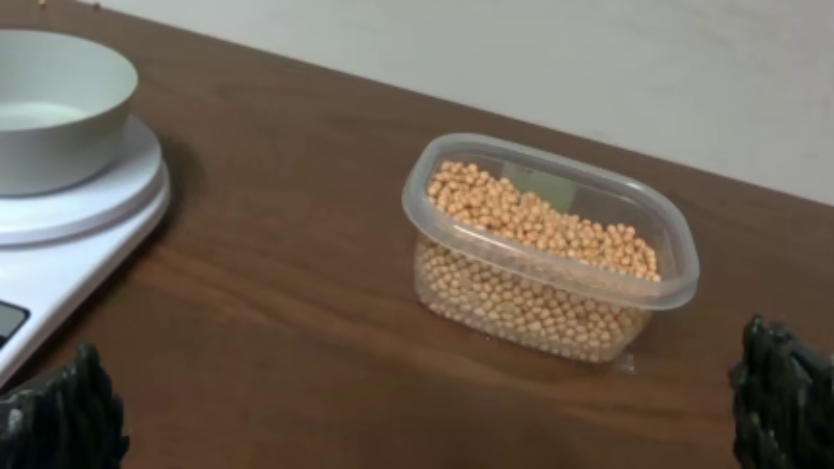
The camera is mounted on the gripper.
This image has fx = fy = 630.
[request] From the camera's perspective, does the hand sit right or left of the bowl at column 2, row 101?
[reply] right
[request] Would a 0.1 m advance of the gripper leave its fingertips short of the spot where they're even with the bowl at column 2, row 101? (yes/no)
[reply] yes
